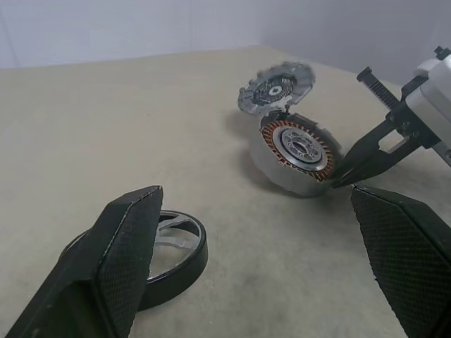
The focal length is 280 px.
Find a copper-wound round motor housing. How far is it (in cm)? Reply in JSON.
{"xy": [297, 153], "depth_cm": 24.4}
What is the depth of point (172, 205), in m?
0.22
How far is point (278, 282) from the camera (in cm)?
16.5
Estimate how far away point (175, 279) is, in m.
0.14
